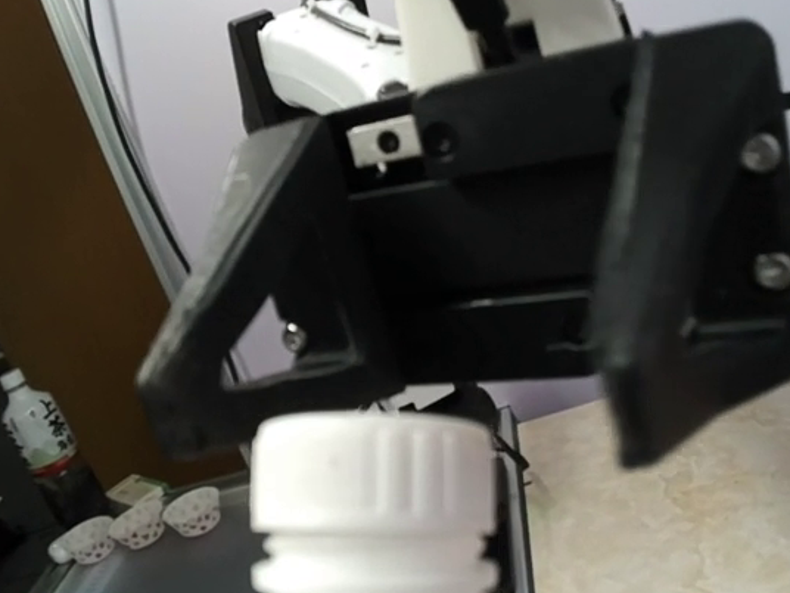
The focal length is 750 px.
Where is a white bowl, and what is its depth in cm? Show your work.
Location: (190, 514)
Edge pixels: (168, 524), (218, 503)
Apparent size = sqrt((218 - 168)**2 + (524 - 503)**2) = 54 px
Real size ~ 6.2 cm
Distance from the camera = focal length * real size / apparent size = 750 * 6.2 / 54 = 86.1 cm
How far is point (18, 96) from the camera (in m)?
1.396
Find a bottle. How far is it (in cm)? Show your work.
Location: (34, 421)
Edge pixels: (25, 459), (71, 435)
Apparent size = sqrt((71 - 25)**2 + (459 - 435)**2) = 52 px
Real size ~ 6.6 cm
Distance from the camera = focal length * real size / apparent size = 750 * 6.6 / 52 = 95.2 cm
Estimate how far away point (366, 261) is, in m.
0.168
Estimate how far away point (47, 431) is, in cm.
89.6
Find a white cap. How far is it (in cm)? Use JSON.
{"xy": [332, 472], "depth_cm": 7.8}
